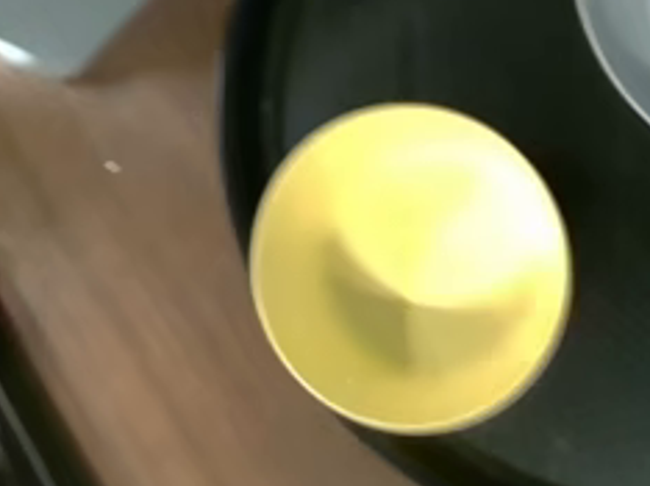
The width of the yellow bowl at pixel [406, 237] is 11.9 centimetres.
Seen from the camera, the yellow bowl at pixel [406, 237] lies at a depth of 37.6 centimetres.
